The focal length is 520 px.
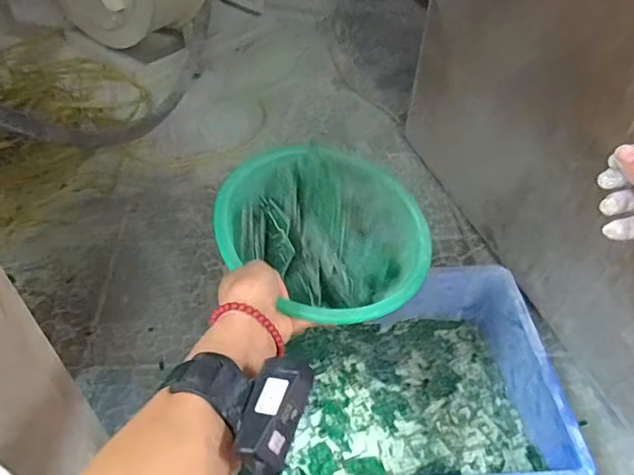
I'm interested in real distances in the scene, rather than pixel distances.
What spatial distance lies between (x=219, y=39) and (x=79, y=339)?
1194 mm

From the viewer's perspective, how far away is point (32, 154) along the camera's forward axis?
4.327ft

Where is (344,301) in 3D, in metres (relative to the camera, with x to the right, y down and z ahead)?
(0.029, 0.066, 0.540)

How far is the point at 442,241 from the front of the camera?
116.6 centimetres

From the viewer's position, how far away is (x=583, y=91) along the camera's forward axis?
2.523 feet

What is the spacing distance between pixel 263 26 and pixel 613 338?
4.907 ft

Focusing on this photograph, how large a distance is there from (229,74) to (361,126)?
444 millimetres

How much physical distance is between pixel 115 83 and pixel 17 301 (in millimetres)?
1236

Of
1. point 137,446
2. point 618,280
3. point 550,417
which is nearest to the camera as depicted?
point 137,446

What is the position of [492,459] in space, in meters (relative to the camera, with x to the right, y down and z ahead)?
(0.254, 0.323, 0.753)

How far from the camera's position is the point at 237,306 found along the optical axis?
0.403 meters

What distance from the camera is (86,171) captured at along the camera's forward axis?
1.295m

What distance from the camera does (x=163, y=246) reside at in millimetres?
1113

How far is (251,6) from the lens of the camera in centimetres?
186.7

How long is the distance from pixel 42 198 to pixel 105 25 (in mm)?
573

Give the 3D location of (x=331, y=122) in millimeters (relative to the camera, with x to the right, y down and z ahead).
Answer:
(41, -334, 1502)

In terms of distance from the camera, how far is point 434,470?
74.6 cm

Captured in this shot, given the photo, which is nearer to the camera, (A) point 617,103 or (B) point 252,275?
(B) point 252,275

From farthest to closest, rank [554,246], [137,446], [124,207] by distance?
1. [124,207]
2. [554,246]
3. [137,446]

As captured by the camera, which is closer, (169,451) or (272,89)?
(169,451)

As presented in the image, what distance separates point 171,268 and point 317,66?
36.43 inches

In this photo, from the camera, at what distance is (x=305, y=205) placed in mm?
545

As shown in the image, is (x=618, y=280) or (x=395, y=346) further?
(x=395, y=346)
